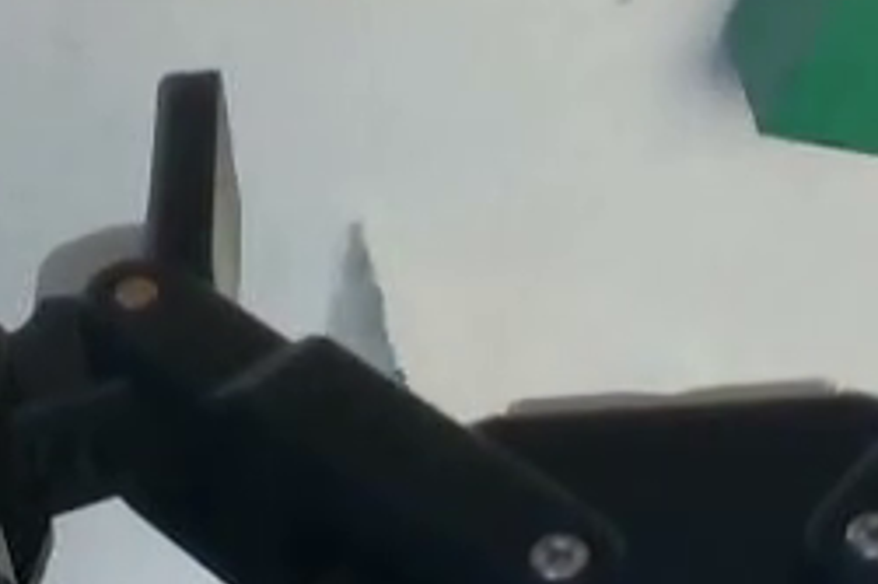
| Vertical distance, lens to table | 478 millimeters |
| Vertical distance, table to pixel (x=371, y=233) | 0 millimeters |
